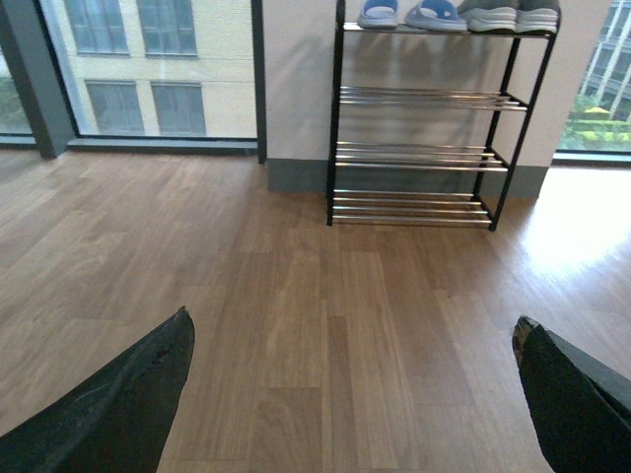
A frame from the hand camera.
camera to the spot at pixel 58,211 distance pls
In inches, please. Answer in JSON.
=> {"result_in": 50.4}
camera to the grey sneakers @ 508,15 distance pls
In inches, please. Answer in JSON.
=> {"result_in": 34.0}
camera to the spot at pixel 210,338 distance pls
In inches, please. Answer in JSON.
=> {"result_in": 30.5}
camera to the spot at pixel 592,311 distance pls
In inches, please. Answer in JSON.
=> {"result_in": 33.0}
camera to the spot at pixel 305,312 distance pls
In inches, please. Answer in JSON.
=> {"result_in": 33.0}
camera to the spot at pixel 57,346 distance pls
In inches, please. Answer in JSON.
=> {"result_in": 29.9}
